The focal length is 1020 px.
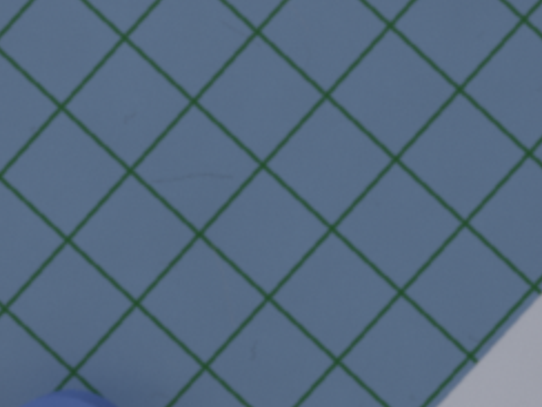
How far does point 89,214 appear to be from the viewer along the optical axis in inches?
14.57

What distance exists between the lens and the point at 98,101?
372mm

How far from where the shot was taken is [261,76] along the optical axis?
36.9 centimetres

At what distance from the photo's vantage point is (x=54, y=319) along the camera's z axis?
36.9 cm

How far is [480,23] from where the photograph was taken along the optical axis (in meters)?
0.36

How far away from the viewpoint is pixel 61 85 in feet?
1.23
